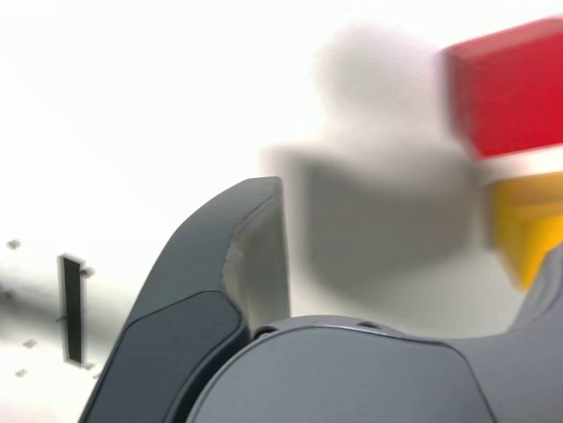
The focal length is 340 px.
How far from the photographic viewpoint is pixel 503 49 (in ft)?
0.375

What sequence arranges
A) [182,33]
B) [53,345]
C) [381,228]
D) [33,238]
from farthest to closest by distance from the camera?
[53,345], [33,238], [381,228], [182,33]

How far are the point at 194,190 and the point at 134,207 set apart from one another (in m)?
0.049

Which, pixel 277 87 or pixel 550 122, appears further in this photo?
pixel 277 87

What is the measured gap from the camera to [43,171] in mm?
233

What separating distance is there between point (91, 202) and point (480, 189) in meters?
0.244

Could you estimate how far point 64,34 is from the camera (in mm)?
184

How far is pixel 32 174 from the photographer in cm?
23.7

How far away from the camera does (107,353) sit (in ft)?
1.072

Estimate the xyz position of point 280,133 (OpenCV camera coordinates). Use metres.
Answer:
(0.001, -0.043, 0.186)

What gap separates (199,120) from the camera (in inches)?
7.57

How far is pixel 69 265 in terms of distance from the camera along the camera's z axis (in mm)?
275

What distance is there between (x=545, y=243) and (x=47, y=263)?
332 mm

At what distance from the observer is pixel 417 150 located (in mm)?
176

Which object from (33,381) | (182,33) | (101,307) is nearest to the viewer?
(182,33)

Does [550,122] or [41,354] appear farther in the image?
[41,354]

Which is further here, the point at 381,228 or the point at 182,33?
the point at 381,228

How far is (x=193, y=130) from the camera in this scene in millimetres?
196

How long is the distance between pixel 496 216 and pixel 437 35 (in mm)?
96

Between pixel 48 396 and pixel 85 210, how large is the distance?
294 mm

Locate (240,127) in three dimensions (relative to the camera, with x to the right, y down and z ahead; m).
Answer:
(-0.021, -0.047, 0.189)

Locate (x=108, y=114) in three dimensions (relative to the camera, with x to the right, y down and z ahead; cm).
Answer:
(-10.1, -5.8, 20.2)

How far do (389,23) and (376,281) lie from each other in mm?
147
